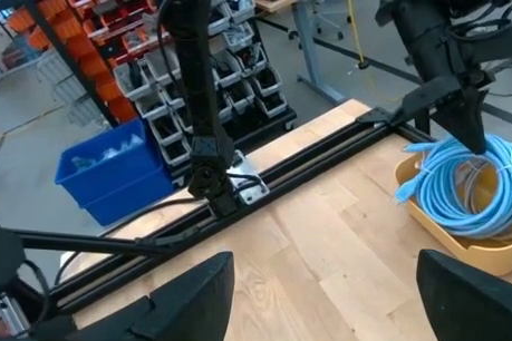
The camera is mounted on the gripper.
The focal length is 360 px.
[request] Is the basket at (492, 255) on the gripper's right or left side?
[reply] Right
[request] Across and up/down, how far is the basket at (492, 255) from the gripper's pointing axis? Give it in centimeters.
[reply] Right 22.1 centimeters, then down 14.5 centimeters
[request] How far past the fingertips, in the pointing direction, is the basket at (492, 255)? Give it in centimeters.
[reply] 26.9 centimeters
